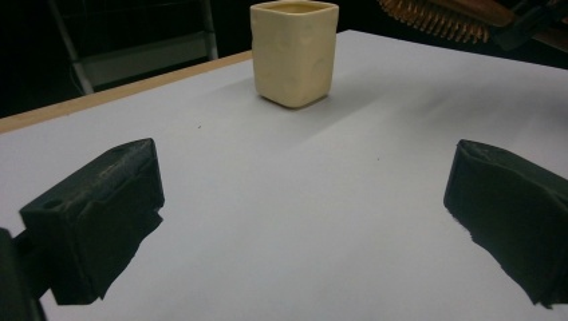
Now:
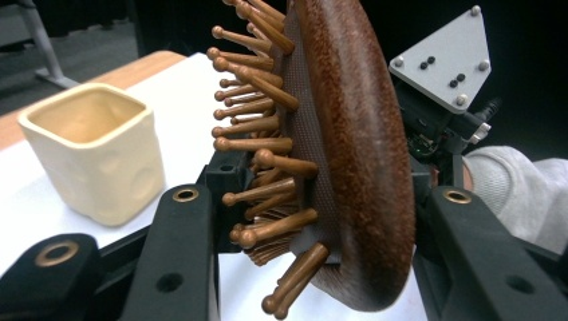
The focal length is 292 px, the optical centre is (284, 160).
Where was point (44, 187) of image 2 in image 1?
[240, 88]
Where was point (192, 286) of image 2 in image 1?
on the gripper
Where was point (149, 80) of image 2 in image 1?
hidden
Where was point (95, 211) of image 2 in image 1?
[282, 90]
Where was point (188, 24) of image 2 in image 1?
hidden
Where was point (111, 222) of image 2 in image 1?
[291, 102]
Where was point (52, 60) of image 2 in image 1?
hidden
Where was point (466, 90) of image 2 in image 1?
out of view
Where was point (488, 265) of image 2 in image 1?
on the gripper
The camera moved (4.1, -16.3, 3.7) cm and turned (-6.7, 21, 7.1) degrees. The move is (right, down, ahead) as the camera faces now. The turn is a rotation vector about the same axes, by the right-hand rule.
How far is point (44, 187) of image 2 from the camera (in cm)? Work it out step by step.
Match in image 1: (240, 88)
Lens distortion: small
Without the rotation = (240, 88) rotated by (6.7, -21, -7.1) degrees = (101, 51)
Parallax in y = 51 − 187 = -136 px
Pixels from centre = 51 − 160 = -109 px
Depth = (focal length × move down − pixels from centre × move ahead) ÷ parallax = (292 × (-16.3) − (-109) × 3.7) ÷ (-136) = (-4759.6 − (-403.3)) ÷ (-136) = -4356.3 ÷ (-136) = 32.0 cm
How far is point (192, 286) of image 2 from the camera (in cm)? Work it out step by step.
Match in image 1: it moves with the camera, so can't triangulate
Estimated depth ≈ 5.1 cm
